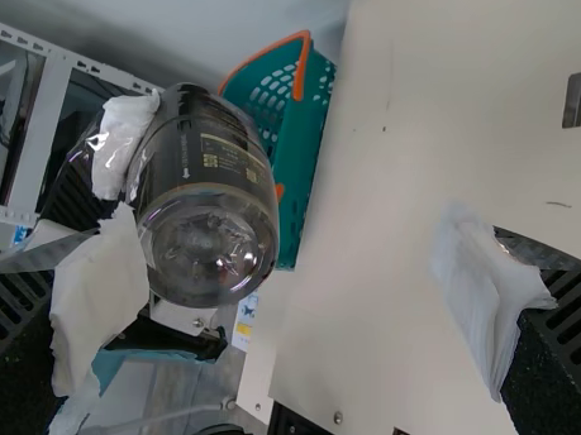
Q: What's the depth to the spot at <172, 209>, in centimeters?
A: 19.9
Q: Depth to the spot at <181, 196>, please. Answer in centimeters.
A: 19.7
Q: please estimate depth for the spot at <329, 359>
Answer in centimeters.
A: 61.8
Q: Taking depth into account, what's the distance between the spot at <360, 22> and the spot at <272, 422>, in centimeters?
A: 59.4
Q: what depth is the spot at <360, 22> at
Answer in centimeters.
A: 72.9
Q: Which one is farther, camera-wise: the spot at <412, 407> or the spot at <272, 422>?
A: spot at <272, 422>
